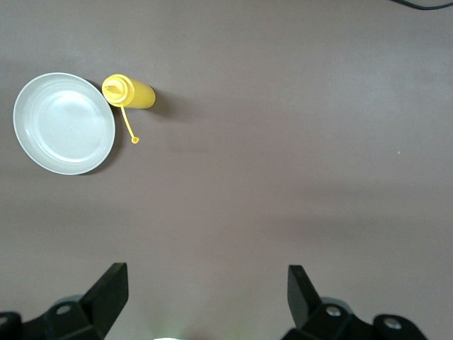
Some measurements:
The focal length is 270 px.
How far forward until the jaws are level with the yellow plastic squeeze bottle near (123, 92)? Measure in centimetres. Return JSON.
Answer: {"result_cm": 26.0}
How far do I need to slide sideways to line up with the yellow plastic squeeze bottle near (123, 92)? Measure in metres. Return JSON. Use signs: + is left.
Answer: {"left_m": 0.142}
